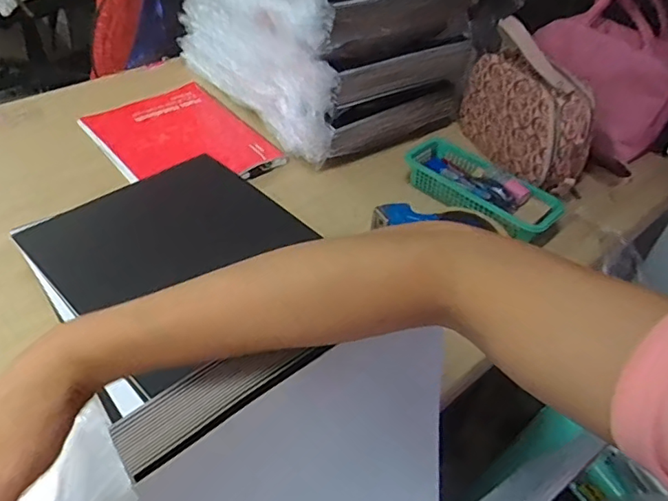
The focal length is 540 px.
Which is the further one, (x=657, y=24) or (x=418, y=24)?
(x=657, y=24)

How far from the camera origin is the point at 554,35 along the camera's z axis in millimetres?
1012

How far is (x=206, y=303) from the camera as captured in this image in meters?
0.287

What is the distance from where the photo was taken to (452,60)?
87.9 cm

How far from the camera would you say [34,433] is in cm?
26.7

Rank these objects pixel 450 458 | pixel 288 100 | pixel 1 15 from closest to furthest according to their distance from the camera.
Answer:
pixel 288 100
pixel 450 458
pixel 1 15

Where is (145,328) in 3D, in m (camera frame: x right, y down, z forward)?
(-0.097, 0.040, 0.280)

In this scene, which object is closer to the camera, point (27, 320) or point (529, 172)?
point (27, 320)

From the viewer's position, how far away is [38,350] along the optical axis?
0.272 m

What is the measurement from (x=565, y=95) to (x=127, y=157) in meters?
0.659

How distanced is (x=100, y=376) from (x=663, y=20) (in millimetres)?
1024

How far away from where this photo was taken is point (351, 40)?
72.1cm

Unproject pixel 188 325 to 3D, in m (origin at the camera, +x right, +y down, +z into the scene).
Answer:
(-0.076, 0.039, 0.285)

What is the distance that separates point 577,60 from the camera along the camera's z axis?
1.027 m

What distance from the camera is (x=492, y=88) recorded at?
86.1cm

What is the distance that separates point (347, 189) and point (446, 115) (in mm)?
260

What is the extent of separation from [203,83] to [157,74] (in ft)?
0.329

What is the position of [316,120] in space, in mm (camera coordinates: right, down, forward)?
(-25, -189, 786)

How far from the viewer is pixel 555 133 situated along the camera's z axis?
2.601 ft

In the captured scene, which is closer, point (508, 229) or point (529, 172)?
point (508, 229)

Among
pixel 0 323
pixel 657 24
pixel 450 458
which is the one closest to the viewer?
pixel 0 323

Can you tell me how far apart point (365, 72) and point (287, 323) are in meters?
0.598

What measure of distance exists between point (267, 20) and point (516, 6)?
53.5cm
